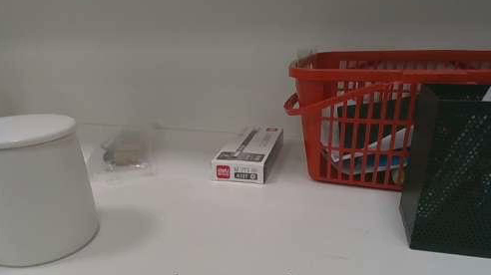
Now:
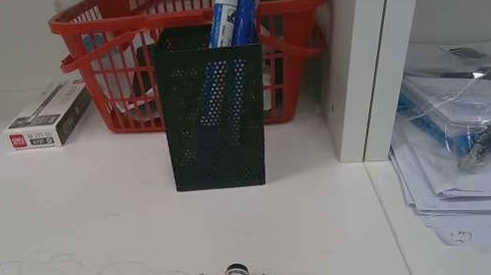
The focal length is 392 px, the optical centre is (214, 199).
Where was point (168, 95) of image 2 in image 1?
[439, 144]
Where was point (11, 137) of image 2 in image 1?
[217, 168]
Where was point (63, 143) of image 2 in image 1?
[264, 182]
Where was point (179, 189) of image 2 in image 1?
[412, 247]
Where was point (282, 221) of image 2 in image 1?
out of view
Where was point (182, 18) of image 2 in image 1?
[444, 76]
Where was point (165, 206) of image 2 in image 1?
[399, 262]
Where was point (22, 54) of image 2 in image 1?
[220, 99]
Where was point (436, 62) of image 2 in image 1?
out of view
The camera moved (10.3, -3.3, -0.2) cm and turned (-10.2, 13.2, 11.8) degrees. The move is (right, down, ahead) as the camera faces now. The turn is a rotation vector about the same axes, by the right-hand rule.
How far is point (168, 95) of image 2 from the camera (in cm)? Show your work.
In image 1: (439, 144)
Lens distortion: small
With the camera's turn undone = (439, 144) rotated by (10.2, -13.2, -11.8) degrees = (318, 45)
Shift in x = 318 − 168 = 150 px
Pixels from centre = 318 − 214 = 104 px
Depth = (focal length × move right − pixels from centre × move ahead) / shift = (392 × 10.3 − 104 × (-0.2)) / 150 = (4037.6 − (-20.8)) / 150 = 4058.4 / 150 = 27.1 cm
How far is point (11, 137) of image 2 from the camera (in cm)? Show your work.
In image 1: (217, 168)
Lens distortion: small
With the camera's turn undone = (217, 168) rotated by (10.2, -13.2, -11.8) degrees = (110, 104)
Shift in x = 110 − 11 = 99 px
Pixels from centre = 110 − 214 = -104 px
Depth = (focal length × move right − pixels from centre × move ahead) / shift = (392 × 10.3 − (-104) × (-0.2)) / 99 = (4037.6 − 20.8) / 99 = 4016.8 / 99 = 40.6 cm
